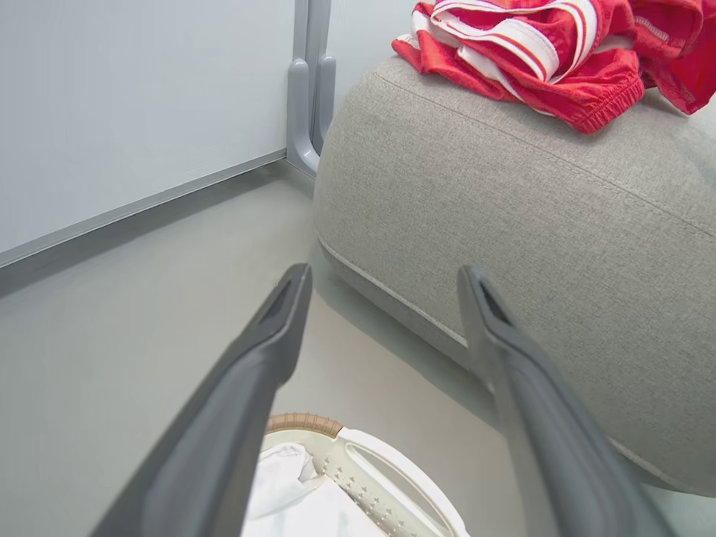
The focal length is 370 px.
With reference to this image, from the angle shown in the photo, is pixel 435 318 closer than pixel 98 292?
Yes

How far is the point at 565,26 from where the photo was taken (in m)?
0.261

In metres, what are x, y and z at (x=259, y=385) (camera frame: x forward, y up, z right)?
(0.072, -0.023, -0.019)

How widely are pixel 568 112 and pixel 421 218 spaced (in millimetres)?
150

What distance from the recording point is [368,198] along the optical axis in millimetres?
377

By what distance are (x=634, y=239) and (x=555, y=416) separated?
0.894 feet

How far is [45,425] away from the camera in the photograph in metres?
0.375

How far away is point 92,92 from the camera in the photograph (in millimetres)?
397

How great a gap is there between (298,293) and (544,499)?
0.212 ft

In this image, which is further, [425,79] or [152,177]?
[152,177]

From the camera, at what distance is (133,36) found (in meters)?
0.393

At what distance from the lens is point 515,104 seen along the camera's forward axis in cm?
30.5

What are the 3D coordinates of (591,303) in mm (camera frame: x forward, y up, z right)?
(290, -30, 195)

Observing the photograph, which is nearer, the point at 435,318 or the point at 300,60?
the point at 435,318

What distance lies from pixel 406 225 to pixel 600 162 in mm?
174

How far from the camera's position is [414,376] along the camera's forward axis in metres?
0.490

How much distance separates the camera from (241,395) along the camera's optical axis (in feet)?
0.221

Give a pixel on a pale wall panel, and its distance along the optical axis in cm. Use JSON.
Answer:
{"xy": [83, 112], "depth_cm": 40.0}
